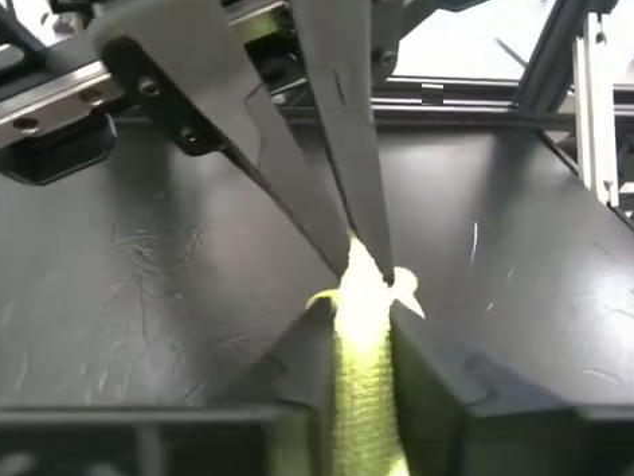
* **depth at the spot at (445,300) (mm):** 247
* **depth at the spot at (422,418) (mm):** 73
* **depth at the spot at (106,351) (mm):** 202
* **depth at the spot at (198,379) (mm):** 197
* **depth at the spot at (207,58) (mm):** 96
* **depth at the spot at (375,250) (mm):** 104
